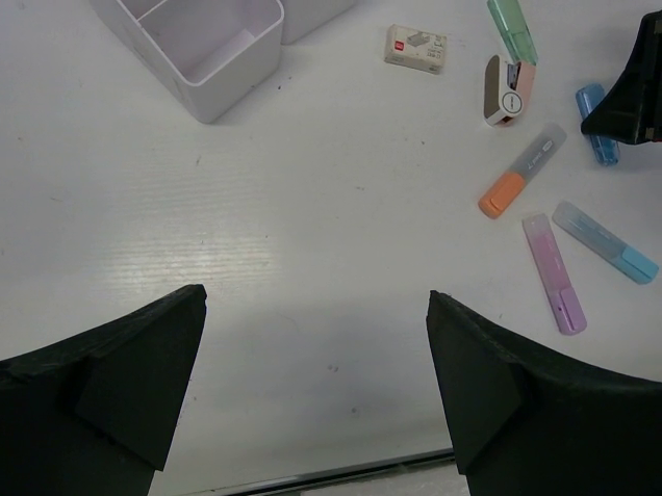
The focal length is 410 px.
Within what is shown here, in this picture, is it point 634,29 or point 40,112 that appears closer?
point 40,112

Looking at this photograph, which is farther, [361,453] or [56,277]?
[361,453]

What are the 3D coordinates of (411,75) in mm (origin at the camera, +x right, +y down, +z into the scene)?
(77, -166, 392)

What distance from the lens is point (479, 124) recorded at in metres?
0.398

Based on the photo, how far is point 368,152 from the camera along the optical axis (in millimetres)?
376

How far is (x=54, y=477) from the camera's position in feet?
0.240

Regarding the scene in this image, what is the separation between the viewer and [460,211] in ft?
1.262

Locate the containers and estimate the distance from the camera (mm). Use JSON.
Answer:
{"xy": [242, 72], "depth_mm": 321}

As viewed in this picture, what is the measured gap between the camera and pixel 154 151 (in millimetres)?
344

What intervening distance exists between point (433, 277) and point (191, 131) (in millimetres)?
250

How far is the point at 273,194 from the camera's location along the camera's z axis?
357 millimetres

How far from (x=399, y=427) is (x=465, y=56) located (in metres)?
0.358

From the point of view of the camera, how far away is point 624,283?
406mm

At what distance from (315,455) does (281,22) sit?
0.344 meters

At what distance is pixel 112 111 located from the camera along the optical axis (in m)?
0.342

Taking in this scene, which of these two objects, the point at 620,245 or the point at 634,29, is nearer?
the point at 620,245

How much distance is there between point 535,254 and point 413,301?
0.130 m

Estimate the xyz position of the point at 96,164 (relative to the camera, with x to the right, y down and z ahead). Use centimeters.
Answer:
(-19.4, -6.9, 33.5)
